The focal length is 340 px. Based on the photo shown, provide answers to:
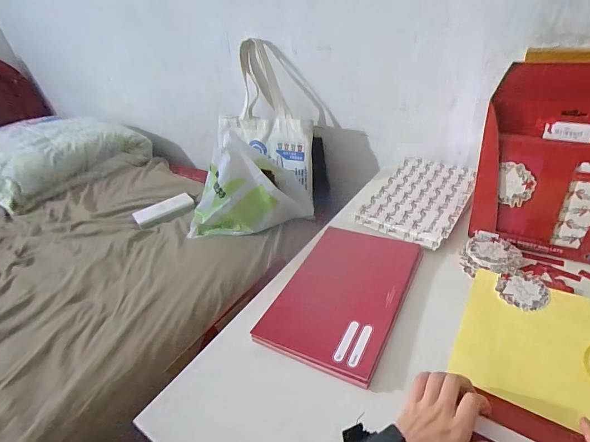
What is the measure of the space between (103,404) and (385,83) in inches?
33.77

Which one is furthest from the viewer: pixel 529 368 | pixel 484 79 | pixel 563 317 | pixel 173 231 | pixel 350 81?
pixel 173 231

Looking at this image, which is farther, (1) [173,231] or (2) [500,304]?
(1) [173,231]

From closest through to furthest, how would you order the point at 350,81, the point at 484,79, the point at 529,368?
1. the point at 529,368
2. the point at 484,79
3. the point at 350,81

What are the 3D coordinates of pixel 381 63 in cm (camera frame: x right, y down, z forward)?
(20.7, -37.3, 79.9)

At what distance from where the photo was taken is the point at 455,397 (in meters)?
0.344

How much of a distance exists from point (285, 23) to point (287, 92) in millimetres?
170

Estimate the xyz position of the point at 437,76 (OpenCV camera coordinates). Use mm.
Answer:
(314, -317, 729)

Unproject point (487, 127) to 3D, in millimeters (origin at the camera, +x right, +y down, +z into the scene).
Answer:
(280, -136, 477)

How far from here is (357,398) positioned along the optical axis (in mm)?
395

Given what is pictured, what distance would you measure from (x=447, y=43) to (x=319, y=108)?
1.224ft

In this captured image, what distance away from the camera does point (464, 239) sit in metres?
0.583

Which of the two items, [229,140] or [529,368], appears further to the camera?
[229,140]

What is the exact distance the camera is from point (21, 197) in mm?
1125

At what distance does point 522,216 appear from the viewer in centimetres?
51.3

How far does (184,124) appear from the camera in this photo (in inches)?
51.20

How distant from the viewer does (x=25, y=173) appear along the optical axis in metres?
1.175

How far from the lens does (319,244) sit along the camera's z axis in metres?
0.629

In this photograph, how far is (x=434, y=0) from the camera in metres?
0.669

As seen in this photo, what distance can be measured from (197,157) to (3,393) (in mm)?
935

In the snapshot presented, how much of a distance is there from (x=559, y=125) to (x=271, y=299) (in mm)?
474

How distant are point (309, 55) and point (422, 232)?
58.4cm
